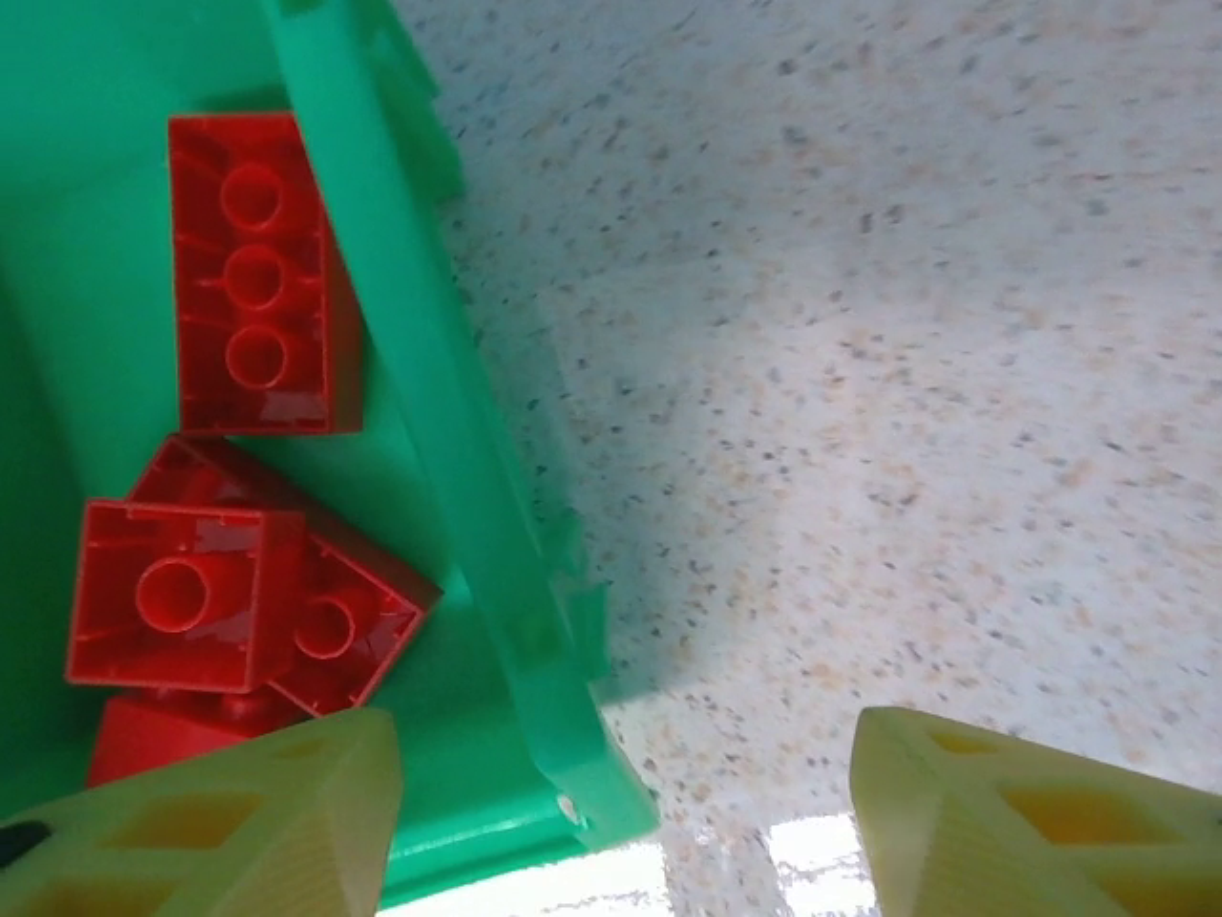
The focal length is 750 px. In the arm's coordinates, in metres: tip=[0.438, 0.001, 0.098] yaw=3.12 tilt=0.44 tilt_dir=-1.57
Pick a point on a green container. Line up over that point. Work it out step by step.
Green container: pixel (520, 782)
Where the gripper would land: (625, 724)
Error right in the picture ≈ -0.019 m
Error up in the picture ≈ -0.024 m
Picture right, in the arm's axes = (cos(yaw), sin(yaw)) = (cos(3.12), sin(3.12)) = (-1.000, 0.022)
Picture up, in the arm's axes = (-sin(yaw), cos(yaw)) = (-0.022, -1.000)
Move = error right · picture right + error up · picture up = -0.019 · (-1.000, 0.022) + (-0.024) · (-0.022, -1.000) = (0.020, 0.024) m
New position = tip + move = (0.438, 0.001) + (0.020, 0.024) = (0.458, 0.025) m
Distance to move = √(0.020² + 0.024²) = 0.031 m
Lined up to begin with (within 0.02 m)? 0.031 ≥ 0.02, so no
